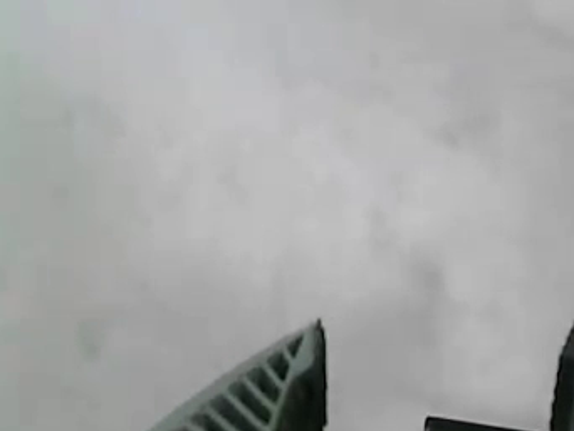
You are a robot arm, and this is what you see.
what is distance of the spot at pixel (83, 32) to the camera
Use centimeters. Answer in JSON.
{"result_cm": 20.9}
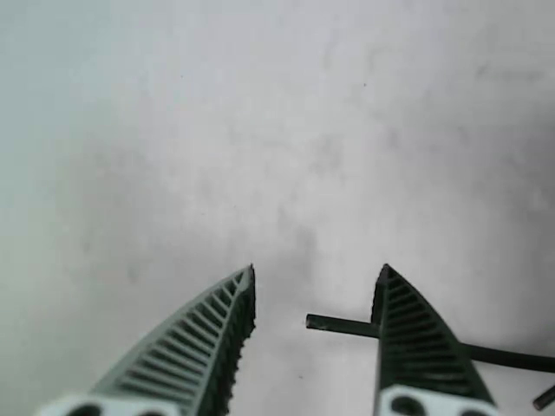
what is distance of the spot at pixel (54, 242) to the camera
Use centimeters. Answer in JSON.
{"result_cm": 19.5}
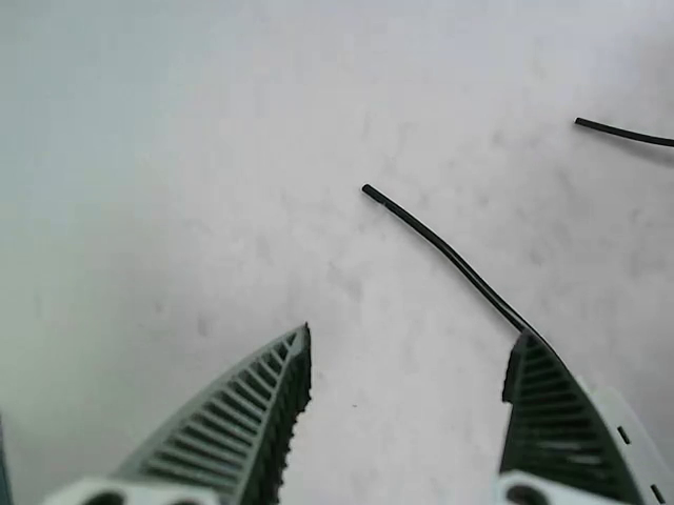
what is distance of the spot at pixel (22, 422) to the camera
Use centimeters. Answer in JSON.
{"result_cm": 25.7}
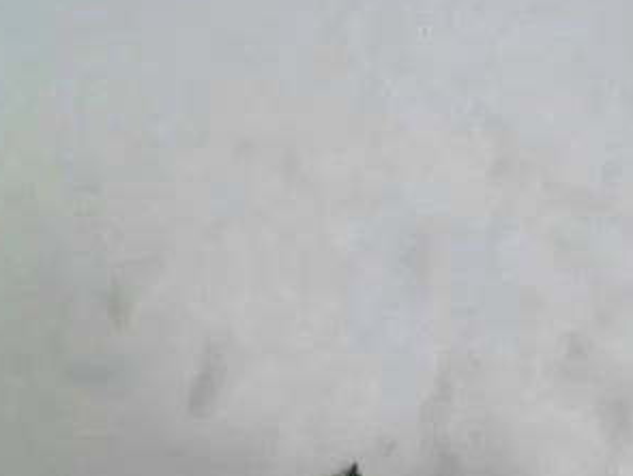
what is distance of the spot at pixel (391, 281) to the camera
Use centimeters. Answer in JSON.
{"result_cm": 20.0}
